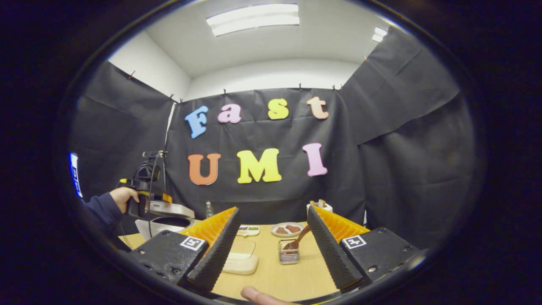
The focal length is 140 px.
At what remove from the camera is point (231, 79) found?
1957 mm

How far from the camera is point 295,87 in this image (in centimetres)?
147.5

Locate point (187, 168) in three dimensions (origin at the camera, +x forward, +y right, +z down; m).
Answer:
(1.088, -0.794, 0.144)

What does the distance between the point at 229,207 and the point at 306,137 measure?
0.975 metres

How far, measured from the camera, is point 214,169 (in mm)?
1103

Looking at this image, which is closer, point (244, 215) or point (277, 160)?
point (244, 215)

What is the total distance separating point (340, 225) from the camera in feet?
0.322

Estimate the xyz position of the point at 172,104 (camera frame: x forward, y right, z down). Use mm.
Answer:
(1114, -1117, -644)

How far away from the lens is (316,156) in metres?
1.130

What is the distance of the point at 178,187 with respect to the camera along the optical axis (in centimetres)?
99.6

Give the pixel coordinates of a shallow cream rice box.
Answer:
(240,259)

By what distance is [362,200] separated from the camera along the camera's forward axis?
3.174 ft

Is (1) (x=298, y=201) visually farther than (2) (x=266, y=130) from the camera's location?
No

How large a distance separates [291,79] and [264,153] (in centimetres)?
160.2

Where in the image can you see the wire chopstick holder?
[289, 257]

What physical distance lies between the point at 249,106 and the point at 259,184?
896 mm

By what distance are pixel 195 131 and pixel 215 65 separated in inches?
80.58

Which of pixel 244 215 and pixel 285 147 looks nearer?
pixel 244 215

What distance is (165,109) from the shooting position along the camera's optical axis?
100.4 centimetres
